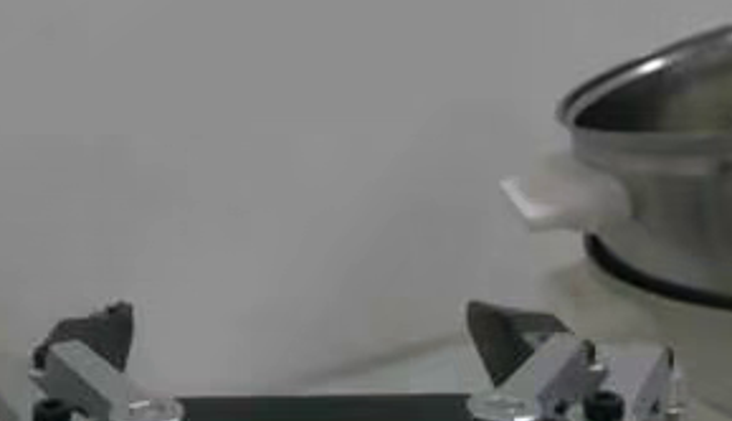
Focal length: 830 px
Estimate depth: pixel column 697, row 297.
366 millimeters
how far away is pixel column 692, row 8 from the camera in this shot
708 millimeters
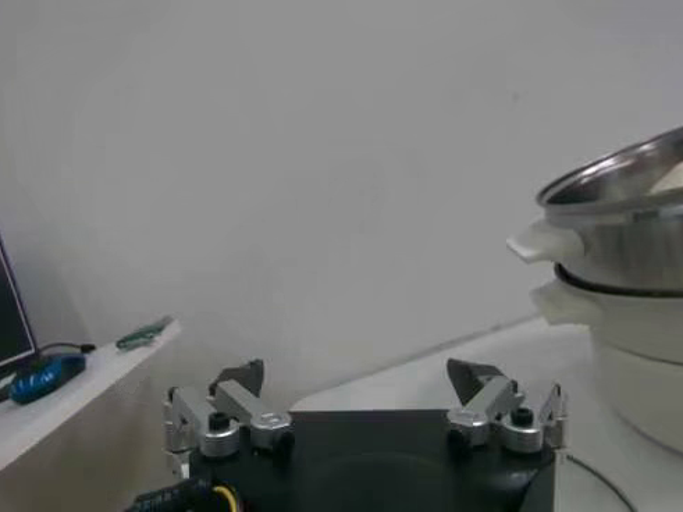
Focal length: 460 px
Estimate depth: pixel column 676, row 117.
651 millimeters
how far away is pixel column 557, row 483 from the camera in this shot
378 millimeters
